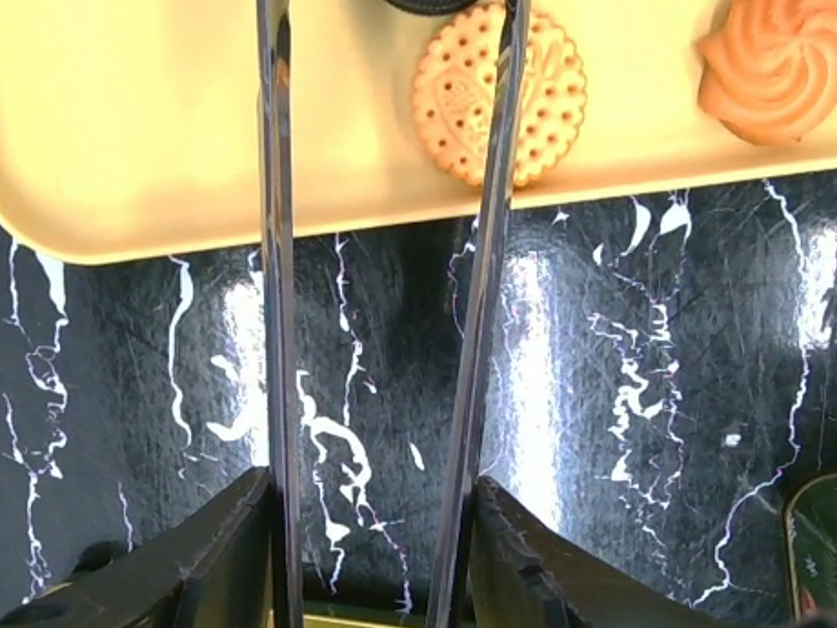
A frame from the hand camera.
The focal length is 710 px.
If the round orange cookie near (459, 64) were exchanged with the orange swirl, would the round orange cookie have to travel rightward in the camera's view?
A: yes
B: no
A
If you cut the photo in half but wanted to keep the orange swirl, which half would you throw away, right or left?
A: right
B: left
B
